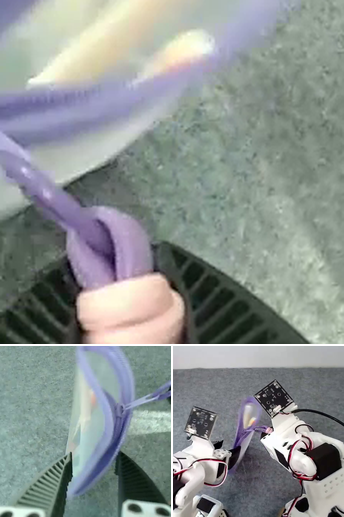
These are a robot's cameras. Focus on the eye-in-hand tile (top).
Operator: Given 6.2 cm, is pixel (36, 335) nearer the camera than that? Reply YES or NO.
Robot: NO
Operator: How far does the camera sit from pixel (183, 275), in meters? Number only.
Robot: 0.119
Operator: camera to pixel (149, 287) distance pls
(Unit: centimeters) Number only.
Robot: 10.7
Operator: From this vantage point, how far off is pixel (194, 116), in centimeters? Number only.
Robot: 35.6
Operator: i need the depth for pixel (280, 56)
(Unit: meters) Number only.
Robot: 0.370
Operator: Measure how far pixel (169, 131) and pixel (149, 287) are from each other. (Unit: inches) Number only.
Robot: 9.8
